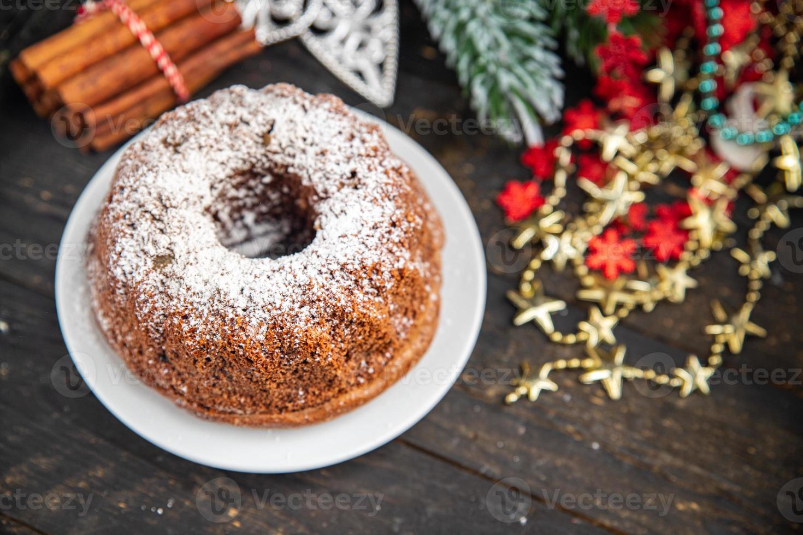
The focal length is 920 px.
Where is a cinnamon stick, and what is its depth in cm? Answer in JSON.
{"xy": [161, 92], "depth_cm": 47.1}
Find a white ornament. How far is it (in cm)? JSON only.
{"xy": [742, 124], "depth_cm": 48.8}
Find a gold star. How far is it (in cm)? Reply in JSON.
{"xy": [612, 196], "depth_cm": 48.0}
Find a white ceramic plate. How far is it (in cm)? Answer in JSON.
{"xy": [296, 439], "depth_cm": 40.4}
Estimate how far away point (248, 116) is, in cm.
39.3
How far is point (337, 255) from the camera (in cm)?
37.5
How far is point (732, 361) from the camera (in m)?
0.47
